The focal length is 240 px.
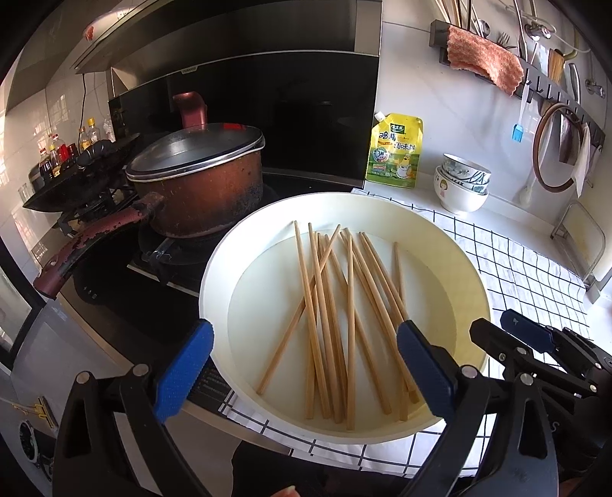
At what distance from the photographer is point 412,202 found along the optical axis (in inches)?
18.28

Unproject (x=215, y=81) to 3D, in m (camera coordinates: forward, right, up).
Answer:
(0.409, -0.212, 0.414)

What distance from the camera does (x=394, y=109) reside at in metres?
0.432

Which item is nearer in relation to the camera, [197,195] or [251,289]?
[197,195]

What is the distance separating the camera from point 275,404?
0.172 metres

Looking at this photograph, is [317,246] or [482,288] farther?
[317,246]

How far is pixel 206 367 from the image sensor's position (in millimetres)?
208

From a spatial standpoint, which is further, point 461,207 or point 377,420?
point 461,207

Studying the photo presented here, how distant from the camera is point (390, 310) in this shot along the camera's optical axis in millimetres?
245

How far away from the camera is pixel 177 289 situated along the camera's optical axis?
28.4 centimetres

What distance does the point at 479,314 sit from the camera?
18.9 centimetres

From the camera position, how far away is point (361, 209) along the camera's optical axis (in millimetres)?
316

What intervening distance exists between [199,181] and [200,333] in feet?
0.601

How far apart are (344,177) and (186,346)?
500 mm

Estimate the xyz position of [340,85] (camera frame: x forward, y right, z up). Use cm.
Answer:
(36.7, 6.9, 33.7)

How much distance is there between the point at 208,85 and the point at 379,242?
53.0 cm

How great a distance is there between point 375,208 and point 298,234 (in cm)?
11.2

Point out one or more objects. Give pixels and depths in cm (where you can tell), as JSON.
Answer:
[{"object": "black wok", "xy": [77, 180]}, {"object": "yellow seasoning pouch", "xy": [396, 153], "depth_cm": 48.1}, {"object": "wall rack", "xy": [551, 92]}, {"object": "shallow cream basin", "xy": [214, 291], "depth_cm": 21.2}, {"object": "lidded brown pot", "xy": [199, 184], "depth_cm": 22.0}]
